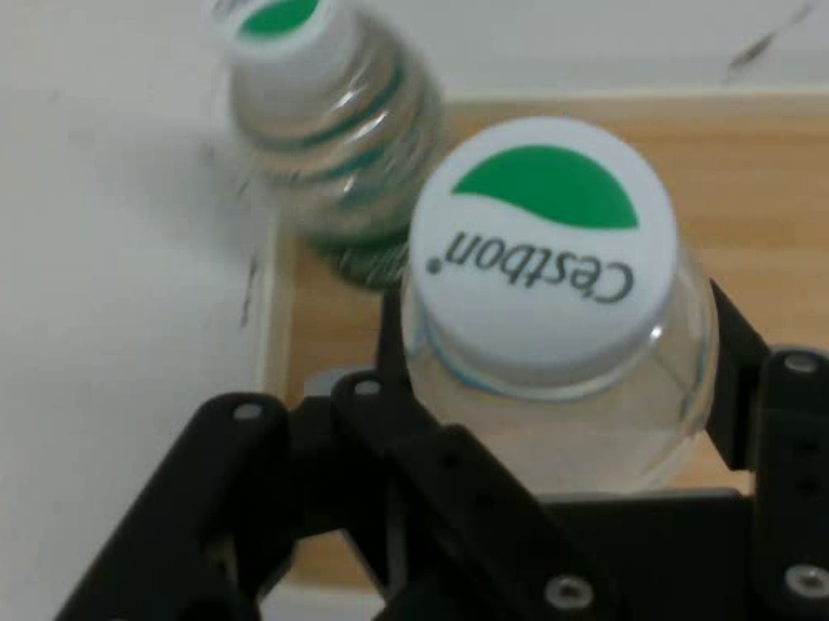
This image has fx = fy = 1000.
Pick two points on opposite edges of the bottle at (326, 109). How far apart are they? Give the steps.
True span ≈ 5.3 cm
Endpoints: (249, 160), (413, 53)
Span in pixels = √((413 − 249)² + (160 − 53)²) = 196 px
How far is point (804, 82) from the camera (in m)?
0.38
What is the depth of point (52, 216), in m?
0.42
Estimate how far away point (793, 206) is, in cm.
35.6
